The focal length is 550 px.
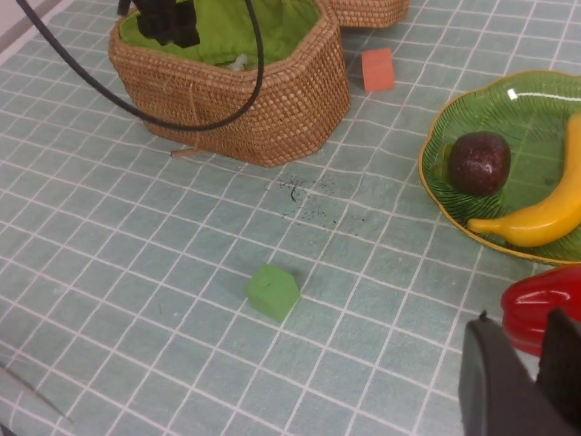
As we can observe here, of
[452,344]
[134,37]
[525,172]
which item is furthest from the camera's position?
[134,37]

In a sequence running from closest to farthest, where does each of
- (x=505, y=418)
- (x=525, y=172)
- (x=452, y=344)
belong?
(x=505, y=418) < (x=452, y=344) < (x=525, y=172)

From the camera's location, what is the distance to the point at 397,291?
1.674 feet

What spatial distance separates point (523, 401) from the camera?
83 mm

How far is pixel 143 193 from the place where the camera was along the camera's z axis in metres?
0.670

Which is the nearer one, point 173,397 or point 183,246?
point 173,397

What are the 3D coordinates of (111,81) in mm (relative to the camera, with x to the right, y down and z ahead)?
(-267, -204, 837)

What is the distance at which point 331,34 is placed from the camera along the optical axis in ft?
1.843

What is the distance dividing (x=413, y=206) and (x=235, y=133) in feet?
0.685

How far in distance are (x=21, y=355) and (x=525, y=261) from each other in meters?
0.498

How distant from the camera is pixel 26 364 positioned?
0.552m

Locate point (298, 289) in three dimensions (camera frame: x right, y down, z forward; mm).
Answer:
(7, 68, 522)

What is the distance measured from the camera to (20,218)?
68.9cm

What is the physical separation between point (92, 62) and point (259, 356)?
1.989ft

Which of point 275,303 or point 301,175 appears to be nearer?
point 275,303

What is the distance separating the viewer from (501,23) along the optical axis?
723 millimetres

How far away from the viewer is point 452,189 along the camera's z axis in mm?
555

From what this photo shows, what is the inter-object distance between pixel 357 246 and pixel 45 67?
0.644m

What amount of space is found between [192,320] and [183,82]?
0.248m

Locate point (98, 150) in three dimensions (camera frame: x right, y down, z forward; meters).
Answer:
(-0.255, -0.090, 0.741)

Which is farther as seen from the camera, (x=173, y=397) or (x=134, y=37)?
(x=134, y=37)

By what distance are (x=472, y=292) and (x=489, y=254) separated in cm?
4.4

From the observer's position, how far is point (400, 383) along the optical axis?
456mm
